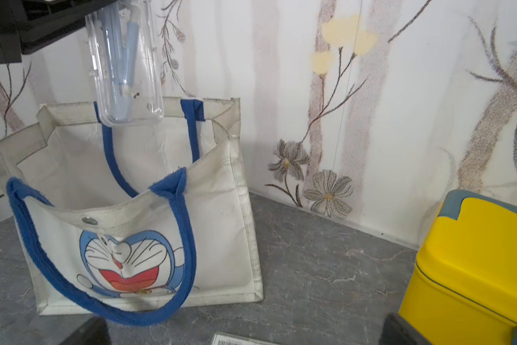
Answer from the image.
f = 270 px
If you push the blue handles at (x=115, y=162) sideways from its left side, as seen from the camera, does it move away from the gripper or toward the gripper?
toward the gripper
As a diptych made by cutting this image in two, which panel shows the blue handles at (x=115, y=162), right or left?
left
